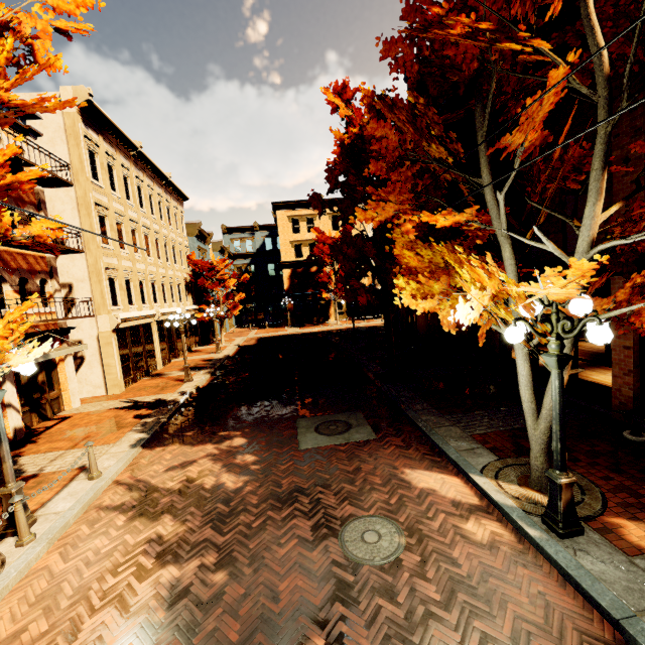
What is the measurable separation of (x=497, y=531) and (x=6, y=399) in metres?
14.0

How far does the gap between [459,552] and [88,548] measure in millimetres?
6057

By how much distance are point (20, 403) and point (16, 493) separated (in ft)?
24.6

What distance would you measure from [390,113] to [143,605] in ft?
28.9

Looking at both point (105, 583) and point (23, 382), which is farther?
point (23, 382)

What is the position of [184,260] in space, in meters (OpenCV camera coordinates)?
(-11.87, -5.35, 27.83)

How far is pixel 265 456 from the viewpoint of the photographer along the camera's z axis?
8109 millimetres

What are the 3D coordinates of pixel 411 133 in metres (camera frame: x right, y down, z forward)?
(1.68, -3.55, 6.07)

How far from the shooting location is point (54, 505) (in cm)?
662

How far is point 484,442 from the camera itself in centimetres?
748

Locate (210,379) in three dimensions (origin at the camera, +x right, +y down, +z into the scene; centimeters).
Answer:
(-587, 297, 1684)

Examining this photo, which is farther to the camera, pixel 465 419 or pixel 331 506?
pixel 465 419

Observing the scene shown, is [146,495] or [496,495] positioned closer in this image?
[496,495]

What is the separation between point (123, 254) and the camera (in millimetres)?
17422

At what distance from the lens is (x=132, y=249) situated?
714 inches

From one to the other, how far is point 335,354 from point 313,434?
1137 cm

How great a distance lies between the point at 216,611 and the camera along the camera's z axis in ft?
13.6

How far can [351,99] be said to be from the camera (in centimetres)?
1070

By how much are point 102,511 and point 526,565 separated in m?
7.53

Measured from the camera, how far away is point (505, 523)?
5152mm

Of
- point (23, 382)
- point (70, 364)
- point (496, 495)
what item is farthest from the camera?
point (70, 364)

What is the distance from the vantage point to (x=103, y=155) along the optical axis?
16.1 meters

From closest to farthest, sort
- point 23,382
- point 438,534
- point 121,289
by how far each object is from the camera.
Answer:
point 438,534 → point 23,382 → point 121,289
